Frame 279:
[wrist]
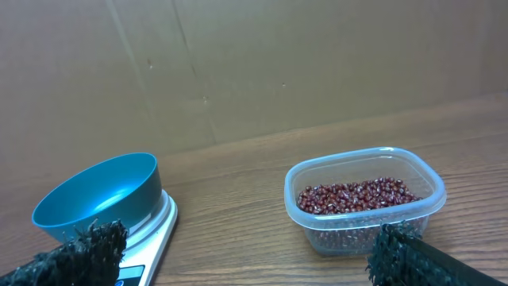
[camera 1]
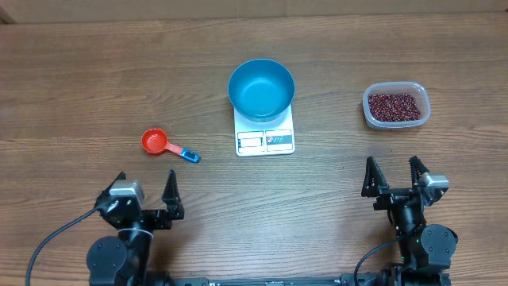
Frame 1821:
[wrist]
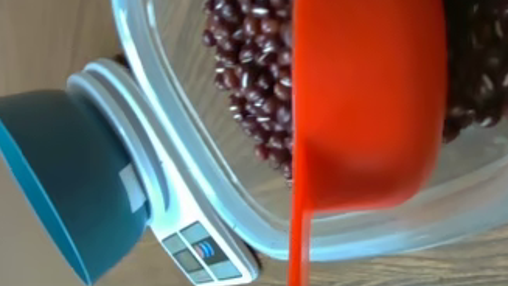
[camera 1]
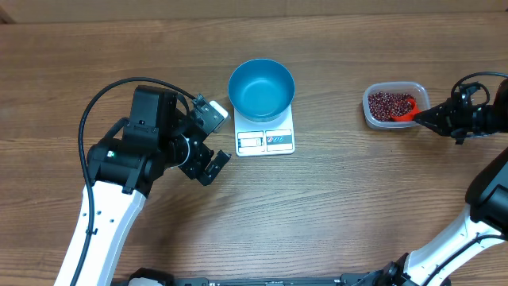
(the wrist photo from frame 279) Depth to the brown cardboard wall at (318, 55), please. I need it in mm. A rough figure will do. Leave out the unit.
546
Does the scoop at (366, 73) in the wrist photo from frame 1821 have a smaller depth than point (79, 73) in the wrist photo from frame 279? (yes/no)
yes
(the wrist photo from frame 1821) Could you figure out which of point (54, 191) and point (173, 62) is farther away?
point (54, 191)
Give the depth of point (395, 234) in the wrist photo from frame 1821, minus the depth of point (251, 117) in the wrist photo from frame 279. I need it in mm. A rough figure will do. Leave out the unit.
-505
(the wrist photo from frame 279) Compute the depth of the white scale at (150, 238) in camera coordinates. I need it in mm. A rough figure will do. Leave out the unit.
355
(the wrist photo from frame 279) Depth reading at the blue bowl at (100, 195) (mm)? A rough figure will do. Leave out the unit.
426
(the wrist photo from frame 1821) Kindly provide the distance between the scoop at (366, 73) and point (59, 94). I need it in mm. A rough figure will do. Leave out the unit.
349
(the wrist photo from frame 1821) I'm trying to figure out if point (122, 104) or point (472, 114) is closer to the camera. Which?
point (472, 114)
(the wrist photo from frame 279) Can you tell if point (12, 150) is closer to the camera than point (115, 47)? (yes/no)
no
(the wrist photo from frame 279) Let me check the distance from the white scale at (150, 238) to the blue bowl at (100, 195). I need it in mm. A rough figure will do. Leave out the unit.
140
